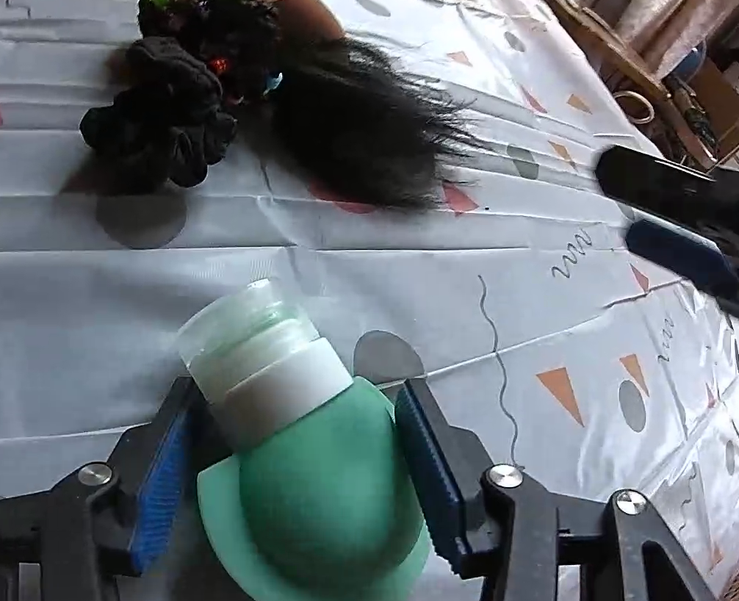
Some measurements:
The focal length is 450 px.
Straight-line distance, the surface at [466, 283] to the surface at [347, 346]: 7.1 cm.
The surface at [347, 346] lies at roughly 15.2 cm from the camera.
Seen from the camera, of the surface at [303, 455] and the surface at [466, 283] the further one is the surface at [466, 283].
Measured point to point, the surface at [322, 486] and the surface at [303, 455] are 0.8 cm apart.
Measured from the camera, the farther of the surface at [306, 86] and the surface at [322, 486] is the surface at [306, 86].
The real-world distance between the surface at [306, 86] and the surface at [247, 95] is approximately 2.4 cm.
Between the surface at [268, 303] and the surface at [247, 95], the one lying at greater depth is the surface at [247, 95].
